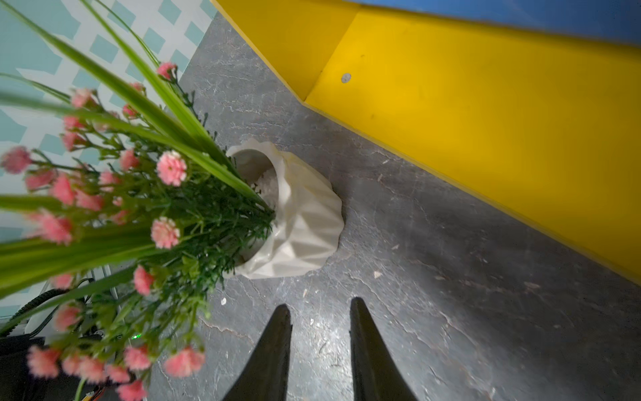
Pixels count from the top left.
> Which gripper-frame move puts the fingers right at the pink-flowered potted plant at pixel column 163, row 211?
left 5.5 cm / up 4.7 cm / forward 0.7 cm
> The distance from the gripper fingertips to the white pot at pixel column 301, row 243 is what?
5.4 cm
